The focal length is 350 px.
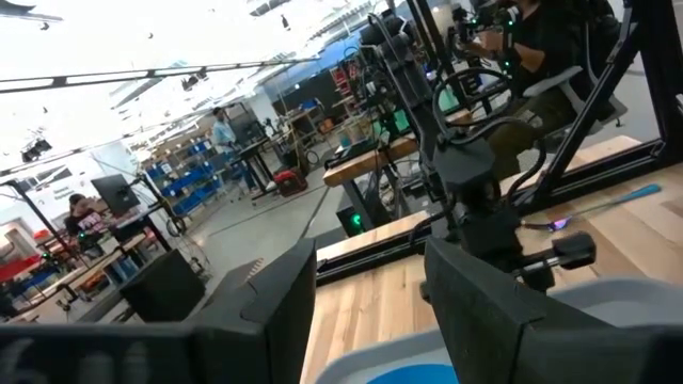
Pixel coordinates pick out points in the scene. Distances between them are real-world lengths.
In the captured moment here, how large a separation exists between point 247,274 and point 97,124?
3326mm

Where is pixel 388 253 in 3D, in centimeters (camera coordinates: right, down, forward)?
(9.4, 12.2, 72.4)

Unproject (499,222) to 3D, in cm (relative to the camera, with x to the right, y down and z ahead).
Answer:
(15.8, 2.8, 34.8)

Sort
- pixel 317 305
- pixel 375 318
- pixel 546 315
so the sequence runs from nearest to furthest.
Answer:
pixel 546 315 < pixel 375 318 < pixel 317 305

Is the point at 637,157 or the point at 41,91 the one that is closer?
the point at 637,157

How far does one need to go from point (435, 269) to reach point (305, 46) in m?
5.72

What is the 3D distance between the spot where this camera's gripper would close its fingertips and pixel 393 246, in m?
0.66

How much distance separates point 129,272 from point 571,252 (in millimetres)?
4006

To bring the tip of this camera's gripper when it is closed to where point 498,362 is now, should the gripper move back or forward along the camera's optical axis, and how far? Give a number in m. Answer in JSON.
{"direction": "back", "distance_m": 0.043}

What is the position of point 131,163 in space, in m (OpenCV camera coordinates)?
(-3.042, -0.449, 4.921)

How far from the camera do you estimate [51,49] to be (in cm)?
340.4

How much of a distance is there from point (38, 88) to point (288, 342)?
3.92 metres

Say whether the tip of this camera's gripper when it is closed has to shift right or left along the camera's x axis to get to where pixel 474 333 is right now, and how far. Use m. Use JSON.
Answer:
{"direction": "right", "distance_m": 0.019}

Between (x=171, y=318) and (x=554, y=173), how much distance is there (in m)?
3.24

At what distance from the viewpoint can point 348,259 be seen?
788 millimetres

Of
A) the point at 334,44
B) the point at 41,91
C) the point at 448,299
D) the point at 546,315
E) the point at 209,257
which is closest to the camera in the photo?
the point at 546,315

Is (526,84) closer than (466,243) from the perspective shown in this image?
No

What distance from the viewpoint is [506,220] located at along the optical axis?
1.142 feet

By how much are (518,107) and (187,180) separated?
15.701 ft

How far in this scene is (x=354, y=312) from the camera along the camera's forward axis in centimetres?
63.0

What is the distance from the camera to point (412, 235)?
0.73 metres

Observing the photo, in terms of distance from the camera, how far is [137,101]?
5.08 metres

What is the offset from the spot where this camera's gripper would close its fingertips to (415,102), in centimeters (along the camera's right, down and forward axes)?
(9.2, -15.0, 38.3)

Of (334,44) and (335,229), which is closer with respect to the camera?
(335,229)

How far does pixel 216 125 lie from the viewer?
18.135 ft

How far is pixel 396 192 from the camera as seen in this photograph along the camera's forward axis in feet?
9.66

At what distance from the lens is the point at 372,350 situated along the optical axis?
49.2 centimetres
